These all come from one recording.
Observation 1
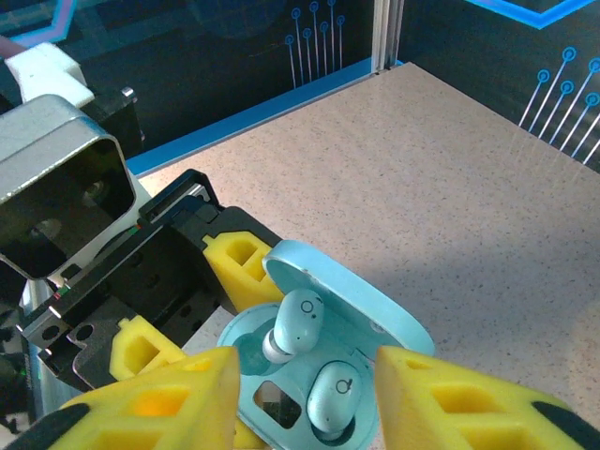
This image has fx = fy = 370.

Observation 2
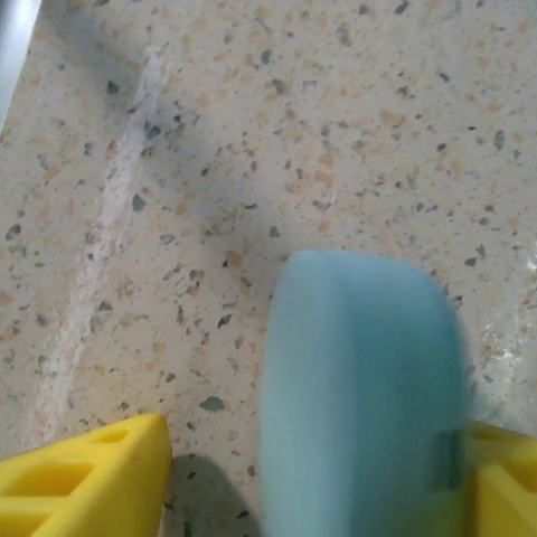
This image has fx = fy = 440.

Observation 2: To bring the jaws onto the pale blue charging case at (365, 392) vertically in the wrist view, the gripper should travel 2.8 cm up.
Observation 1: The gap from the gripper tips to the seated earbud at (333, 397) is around 4.9 cm.
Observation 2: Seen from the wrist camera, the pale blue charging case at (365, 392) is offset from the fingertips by 1.0 cm to the right.
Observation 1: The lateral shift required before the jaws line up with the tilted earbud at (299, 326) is 0.2 cm to the left.
